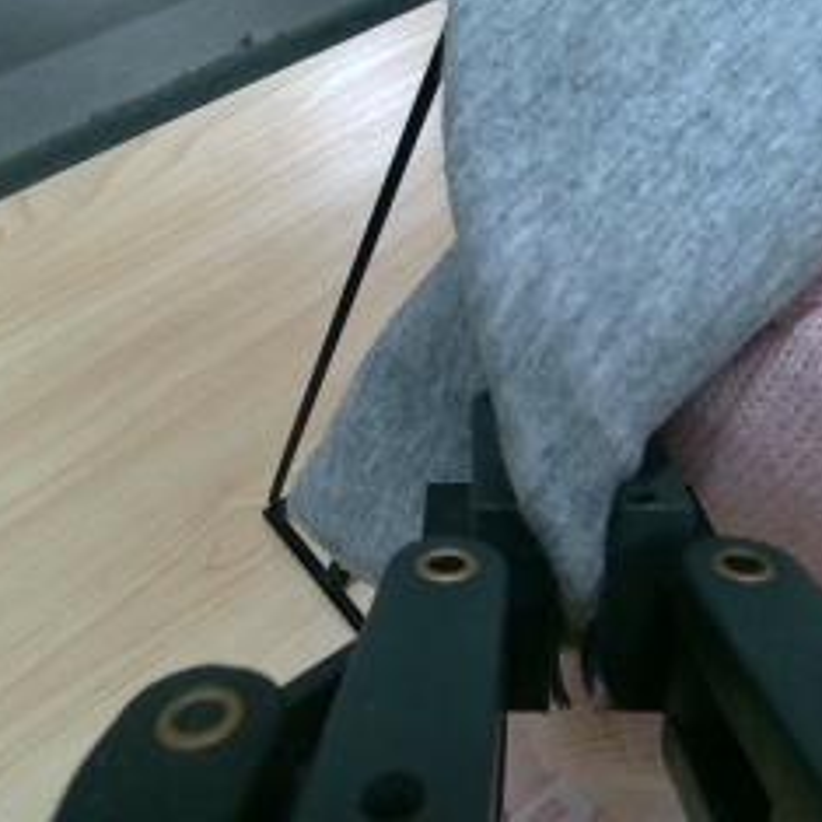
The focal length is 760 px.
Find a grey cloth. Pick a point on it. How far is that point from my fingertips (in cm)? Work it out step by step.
Where the fingertips would meet: pixel (537, 452), depth ≈ 11.4 cm
Grey cloth: pixel (697, 127), depth ≈ 9.3 cm
Forward = object depth - fingertip depth = 9.3 - 11.4 = -2.1 cm
Right of the fingertips ≈ 1.8 cm
Down from the fingertips ≈ -4.1 cm
Straight-line distance = sqrt(forward^2 + right^2 + down^2) = sqrt((-2.1)^2 + 1.8^2 + (-4.1)^2) = 4.9 cm
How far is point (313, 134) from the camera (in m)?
0.33
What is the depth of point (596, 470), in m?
0.08
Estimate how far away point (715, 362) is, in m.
0.09
